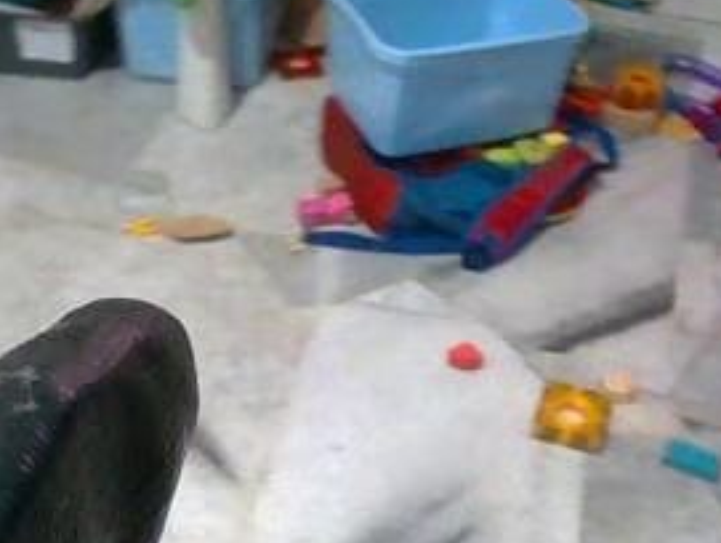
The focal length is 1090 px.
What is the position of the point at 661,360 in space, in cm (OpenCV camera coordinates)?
(33.4, 10.0, 117.2)

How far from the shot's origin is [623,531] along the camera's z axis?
39.60 inches

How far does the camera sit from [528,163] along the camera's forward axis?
1388mm

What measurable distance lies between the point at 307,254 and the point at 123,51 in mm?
451

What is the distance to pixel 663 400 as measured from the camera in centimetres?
112.8

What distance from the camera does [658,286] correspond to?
1.266 meters

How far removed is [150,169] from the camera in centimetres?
140.1

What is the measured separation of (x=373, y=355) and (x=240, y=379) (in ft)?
0.470

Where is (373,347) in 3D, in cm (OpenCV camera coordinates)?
(1.6, 8.4, 117.8)

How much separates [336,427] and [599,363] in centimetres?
30.2

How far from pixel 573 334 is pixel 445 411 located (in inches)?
7.50

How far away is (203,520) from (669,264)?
64.2 cm

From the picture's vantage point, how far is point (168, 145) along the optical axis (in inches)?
56.70

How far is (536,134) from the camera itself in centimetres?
142.2

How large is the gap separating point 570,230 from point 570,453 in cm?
35.8

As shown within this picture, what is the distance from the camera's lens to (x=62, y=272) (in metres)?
1.253

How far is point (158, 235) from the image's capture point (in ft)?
4.280

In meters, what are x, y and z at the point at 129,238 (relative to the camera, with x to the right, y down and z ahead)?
(-0.268, -0.037, 1.299)
